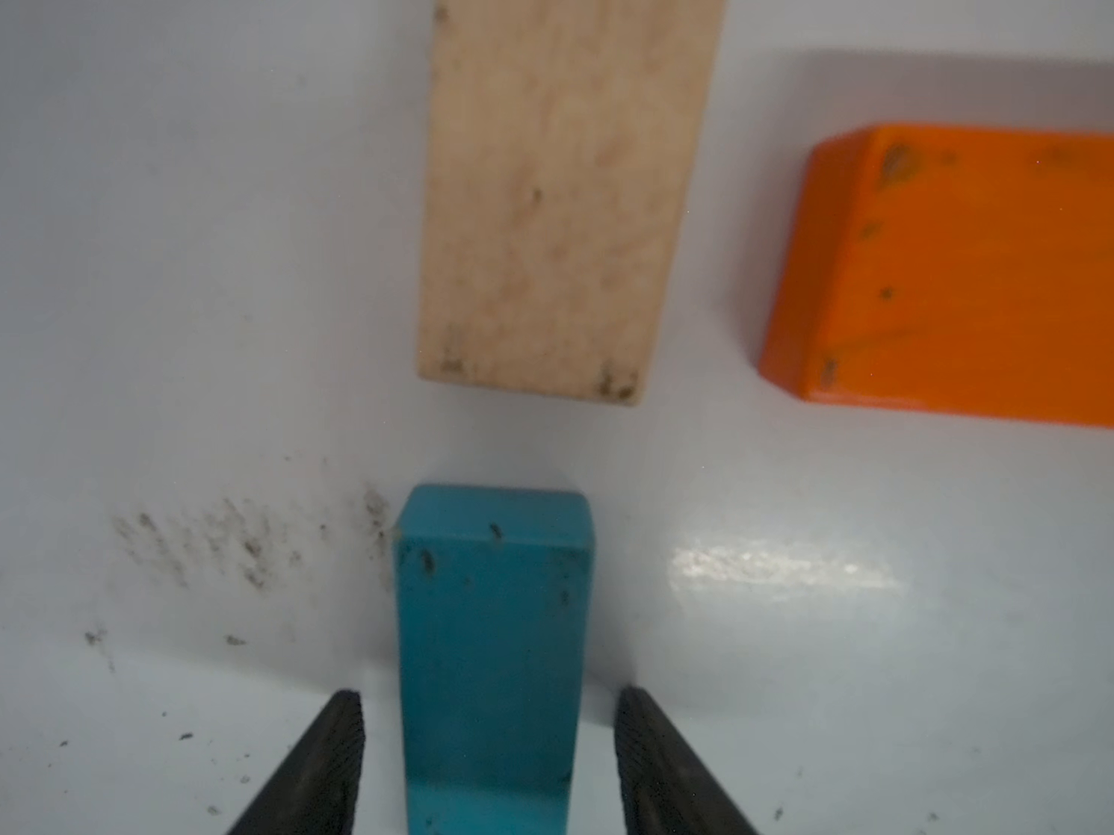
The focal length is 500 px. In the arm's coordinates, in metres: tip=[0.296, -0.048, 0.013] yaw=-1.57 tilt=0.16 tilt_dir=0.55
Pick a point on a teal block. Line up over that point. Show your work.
Teal block: at (491, 606)
Going straight down, the gripper lands at: (491, 721)
Gap right in the picture ≈ 0.001 m
Gap up in the picture ≈ 0.032 m
Picture right, in the arm's axes = (cos(yaw), sin(yaw)) = (cos(-1.57), sin(-1.57)) = (0.001, -1.000)
Picture up, in the arm's axes = (-sin(yaw), cos(yaw)) = (1.000, 0.001)
Move = gap right × picture right + gap up × picture up = 0.001 × (0.001, -1.000) + 0.032 × (1.000, 0.001) = (0.032, -0.001) m
Target = tip + move = (0.296, -0.048) + (0.032, -0.001) = (0.328, -0.049) m
Distance to move = √(0.032² + (-0.001)²) = 0.032 m
Lined up already (within 0.02 m)? 0.032 ≥ 0.02, so no
